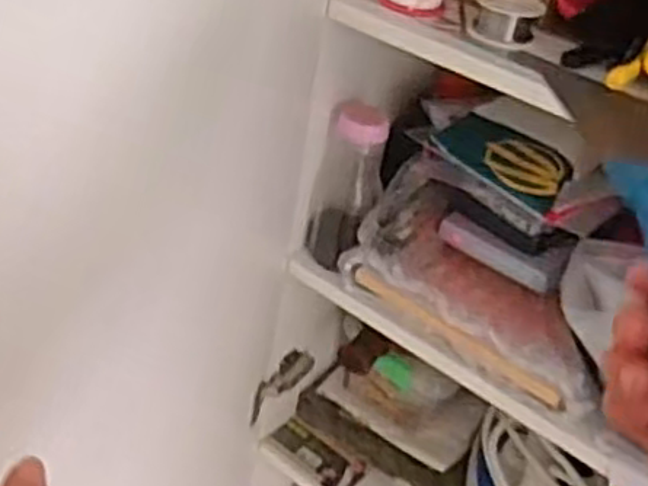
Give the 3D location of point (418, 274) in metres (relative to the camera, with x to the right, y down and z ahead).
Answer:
(0.088, 0.029, 0.845)

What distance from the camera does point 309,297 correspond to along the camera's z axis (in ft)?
3.240

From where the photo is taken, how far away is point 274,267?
2.874 feet

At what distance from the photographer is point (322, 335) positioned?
104.4 cm

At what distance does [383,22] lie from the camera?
2.403ft

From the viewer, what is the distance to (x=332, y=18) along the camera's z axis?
2.426 ft

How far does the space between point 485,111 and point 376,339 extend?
278 mm

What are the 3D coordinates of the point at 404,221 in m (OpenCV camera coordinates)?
(0.073, -0.020, 0.824)

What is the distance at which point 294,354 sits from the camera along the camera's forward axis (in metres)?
1.015

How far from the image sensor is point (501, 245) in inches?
32.99

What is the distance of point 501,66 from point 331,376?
48.9cm

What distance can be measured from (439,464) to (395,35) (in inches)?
20.09

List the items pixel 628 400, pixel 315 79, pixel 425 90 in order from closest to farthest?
pixel 628 400, pixel 315 79, pixel 425 90

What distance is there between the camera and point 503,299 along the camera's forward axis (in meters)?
0.847

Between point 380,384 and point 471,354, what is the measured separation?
0.254 m

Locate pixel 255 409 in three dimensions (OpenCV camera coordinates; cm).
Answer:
(-7.5, 18.2, 97.1)

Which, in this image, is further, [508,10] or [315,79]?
[315,79]

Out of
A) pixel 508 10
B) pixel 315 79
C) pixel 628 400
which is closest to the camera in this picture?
pixel 628 400

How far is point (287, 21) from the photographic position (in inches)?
27.20

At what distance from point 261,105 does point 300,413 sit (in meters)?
0.476

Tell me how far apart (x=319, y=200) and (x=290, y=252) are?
0.202ft

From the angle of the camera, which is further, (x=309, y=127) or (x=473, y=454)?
(x=473, y=454)

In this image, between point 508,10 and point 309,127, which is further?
point 309,127
